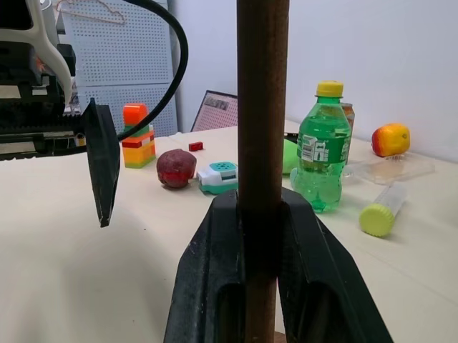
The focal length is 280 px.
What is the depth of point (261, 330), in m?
0.088
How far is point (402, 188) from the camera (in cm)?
39.8
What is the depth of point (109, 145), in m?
0.144
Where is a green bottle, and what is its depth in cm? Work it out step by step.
Location: (320, 149)
Edges: (297, 141), (348, 150)
Apparent span = sqrt((348 - 297)^2 + (150 - 141)^2) = 52 px
Real span: about 6.1 cm
Depth = focal length * real span / apparent span = 280 * 6.1 / 52 = 32.8 cm
